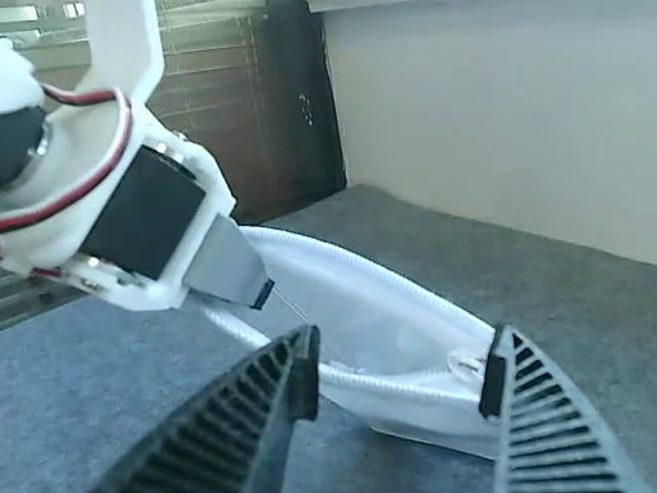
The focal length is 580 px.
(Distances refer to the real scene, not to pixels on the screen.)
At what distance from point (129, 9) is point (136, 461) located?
122 mm

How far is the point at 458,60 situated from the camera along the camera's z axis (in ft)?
1.922

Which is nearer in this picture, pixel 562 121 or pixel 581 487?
pixel 581 487

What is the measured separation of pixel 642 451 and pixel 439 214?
39.5cm

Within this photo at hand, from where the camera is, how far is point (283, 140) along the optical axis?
786 millimetres

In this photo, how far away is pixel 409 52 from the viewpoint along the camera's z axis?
637mm

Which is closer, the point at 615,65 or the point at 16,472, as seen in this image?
the point at 16,472

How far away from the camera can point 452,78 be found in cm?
60.1

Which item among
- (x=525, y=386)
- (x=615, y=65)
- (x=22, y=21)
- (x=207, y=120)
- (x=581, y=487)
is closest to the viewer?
(x=581, y=487)

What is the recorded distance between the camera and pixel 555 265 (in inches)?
20.47

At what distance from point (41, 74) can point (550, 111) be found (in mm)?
516

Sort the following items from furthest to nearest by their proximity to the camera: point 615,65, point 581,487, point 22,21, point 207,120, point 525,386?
point 207,120
point 22,21
point 615,65
point 525,386
point 581,487

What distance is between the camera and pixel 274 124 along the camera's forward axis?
30.48 inches

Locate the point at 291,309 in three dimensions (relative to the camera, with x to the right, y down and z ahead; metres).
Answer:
(-0.017, 0.028, 0.264)

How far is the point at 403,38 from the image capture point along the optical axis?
0.637m

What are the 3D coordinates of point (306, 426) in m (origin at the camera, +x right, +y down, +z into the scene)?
(-0.014, 0.118, 0.385)

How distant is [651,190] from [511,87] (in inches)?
6.28

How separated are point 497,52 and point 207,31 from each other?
35.4 cm

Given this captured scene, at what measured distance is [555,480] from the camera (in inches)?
3.19

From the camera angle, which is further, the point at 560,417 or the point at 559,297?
the point at 559,297

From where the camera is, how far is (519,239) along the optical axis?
58.2 cm

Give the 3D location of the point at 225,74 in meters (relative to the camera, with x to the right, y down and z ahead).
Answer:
(-0.128, -0.214, 0.727)

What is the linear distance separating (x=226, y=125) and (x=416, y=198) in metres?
0.257
